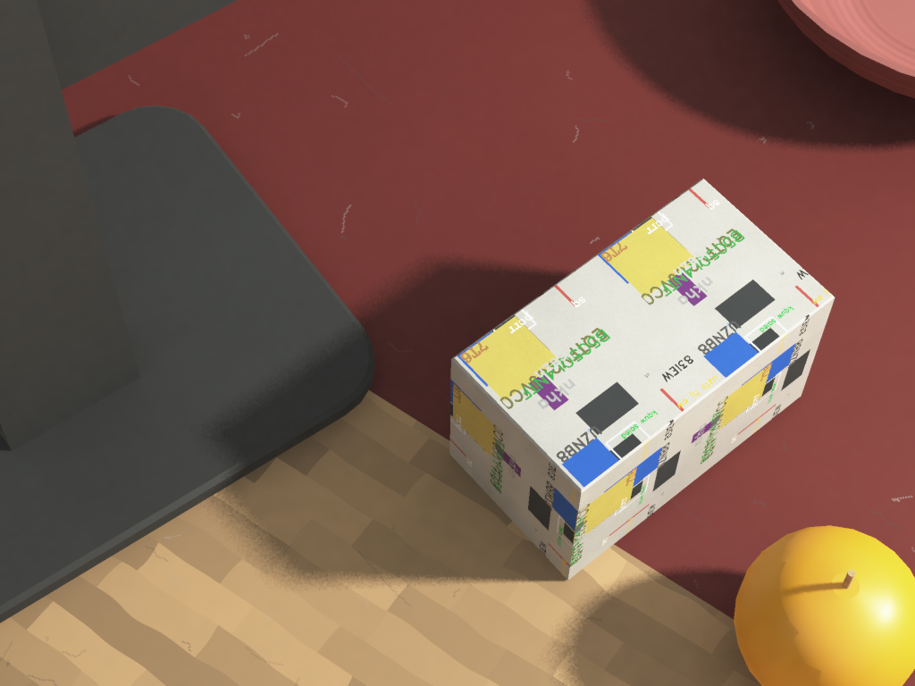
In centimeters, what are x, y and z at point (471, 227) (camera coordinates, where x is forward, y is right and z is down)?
(75.8, 0.6, -4.7)

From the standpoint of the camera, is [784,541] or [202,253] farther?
[202,253]

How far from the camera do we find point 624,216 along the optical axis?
29.98 inches

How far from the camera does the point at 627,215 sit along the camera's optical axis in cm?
76.2

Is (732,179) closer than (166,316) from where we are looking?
No

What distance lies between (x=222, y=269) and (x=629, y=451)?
0.648 ft

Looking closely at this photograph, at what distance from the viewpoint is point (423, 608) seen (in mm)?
672

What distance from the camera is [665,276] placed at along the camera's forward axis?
659 millimetres

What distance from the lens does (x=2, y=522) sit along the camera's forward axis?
0.68 meters

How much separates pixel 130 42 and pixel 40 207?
0.06 m

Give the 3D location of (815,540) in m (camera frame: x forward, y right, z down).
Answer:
(0.628, 0.121, 0.067)

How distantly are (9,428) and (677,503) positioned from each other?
24.8 cm

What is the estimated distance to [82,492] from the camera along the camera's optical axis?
0.68 m

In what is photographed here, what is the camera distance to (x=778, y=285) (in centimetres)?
65.8

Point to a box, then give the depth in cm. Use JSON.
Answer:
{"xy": [634, 375], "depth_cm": 63.8}

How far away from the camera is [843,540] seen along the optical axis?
2.056 ft

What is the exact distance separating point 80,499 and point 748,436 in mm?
250

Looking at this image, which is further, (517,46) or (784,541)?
(517,46)
